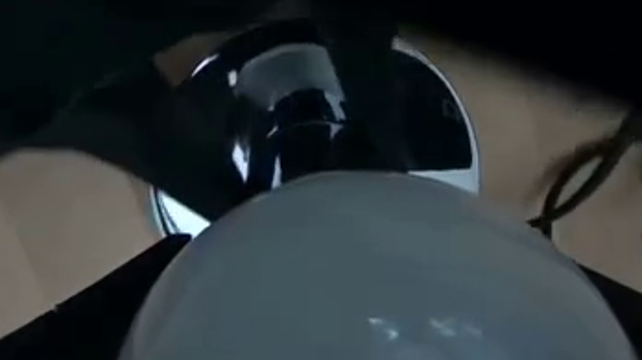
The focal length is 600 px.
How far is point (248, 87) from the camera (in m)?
0.184
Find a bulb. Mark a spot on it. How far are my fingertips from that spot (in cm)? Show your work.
Where the fingertips would meet: pixel (342, 251), depth ~ 10.9 cm
Bulb: pixel (382, 340), depth ~ 5.8 cm
Forward = object depth - fingertip depth = 5.8 - 10.9 = -5.1 cm
Right of the fingertips ~ -0.1 cm
Down from the fingertips ~ 0.0 cm
Straight-line distance = sqrt(forward**2 + right**2 + down**2) = sqrt((-5.1)**2 + (-0.1)**2 + 0.0**2) = 5.1 cm
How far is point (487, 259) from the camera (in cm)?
6.2
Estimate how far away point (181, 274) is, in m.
0.069
